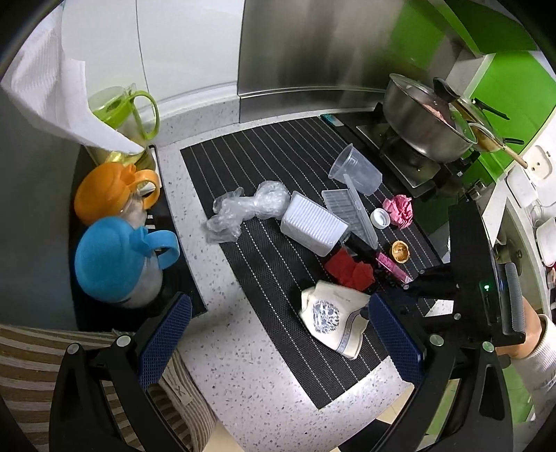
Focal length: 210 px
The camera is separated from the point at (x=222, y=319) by 0.22 meters.
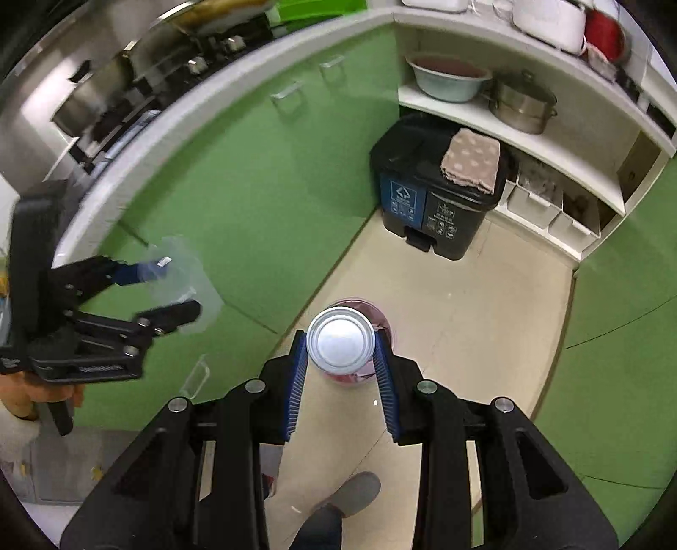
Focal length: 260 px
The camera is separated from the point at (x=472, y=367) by 0.75 meters.
